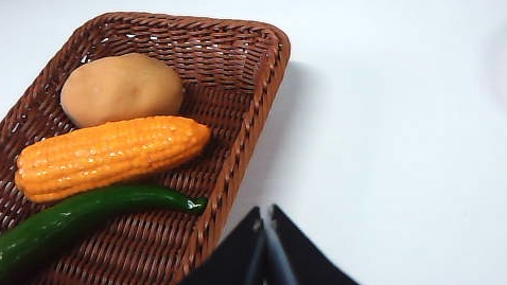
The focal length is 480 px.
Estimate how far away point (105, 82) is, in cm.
35.4
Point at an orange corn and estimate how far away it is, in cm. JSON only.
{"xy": [80, 160], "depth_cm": 33.2}
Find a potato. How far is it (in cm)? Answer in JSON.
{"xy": [128, 86], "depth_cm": 35.7}
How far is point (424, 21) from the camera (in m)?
0.47
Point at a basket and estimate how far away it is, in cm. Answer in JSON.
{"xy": [230, 61], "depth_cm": 41.4}
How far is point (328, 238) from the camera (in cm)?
33.8
